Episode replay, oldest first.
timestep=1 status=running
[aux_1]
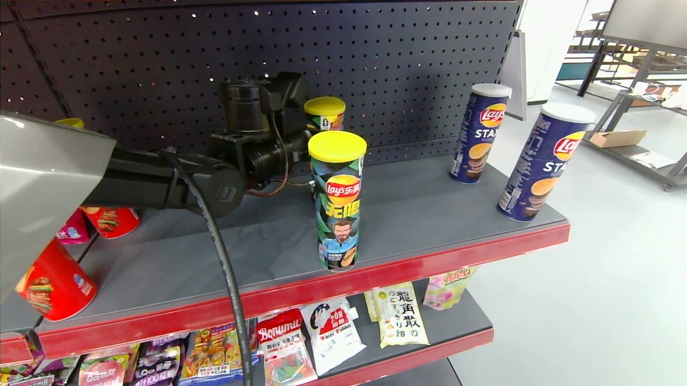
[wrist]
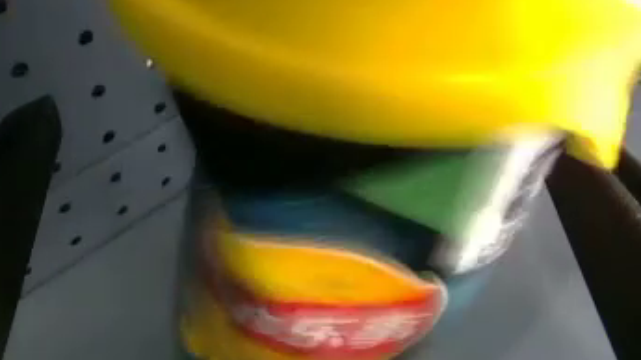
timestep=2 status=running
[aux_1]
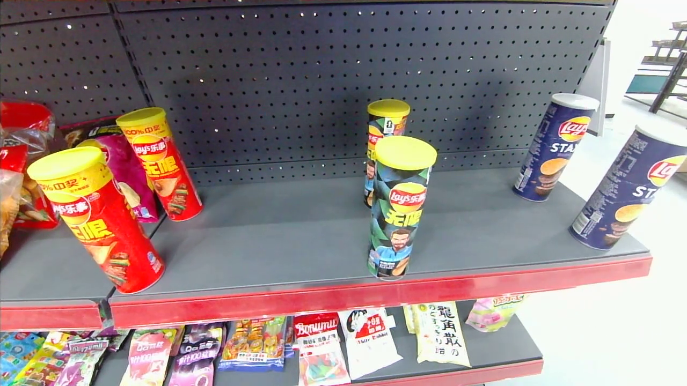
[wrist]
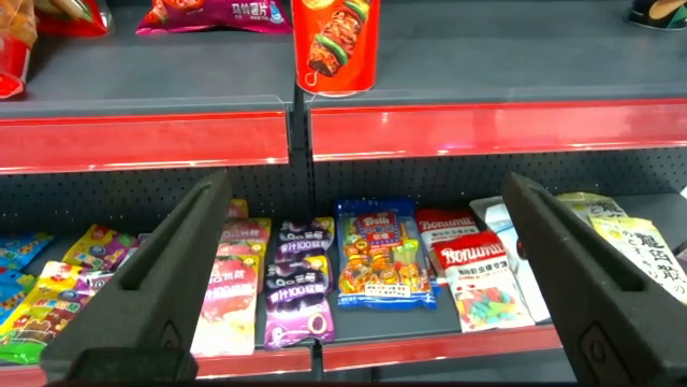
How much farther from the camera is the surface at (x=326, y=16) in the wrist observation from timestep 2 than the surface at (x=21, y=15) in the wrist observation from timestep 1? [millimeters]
32
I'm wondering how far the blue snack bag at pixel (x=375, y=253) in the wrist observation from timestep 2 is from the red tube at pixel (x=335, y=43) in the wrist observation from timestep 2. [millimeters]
440
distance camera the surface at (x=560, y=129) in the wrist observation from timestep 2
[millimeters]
279
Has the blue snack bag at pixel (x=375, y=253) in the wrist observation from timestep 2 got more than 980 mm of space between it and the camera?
No.
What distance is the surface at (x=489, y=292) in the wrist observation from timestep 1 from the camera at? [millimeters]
284
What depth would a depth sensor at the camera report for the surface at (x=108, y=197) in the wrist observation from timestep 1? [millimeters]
276
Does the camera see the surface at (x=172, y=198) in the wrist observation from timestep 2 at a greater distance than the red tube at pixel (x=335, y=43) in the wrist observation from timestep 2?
Yes.
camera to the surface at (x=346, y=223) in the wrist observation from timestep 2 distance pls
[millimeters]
675
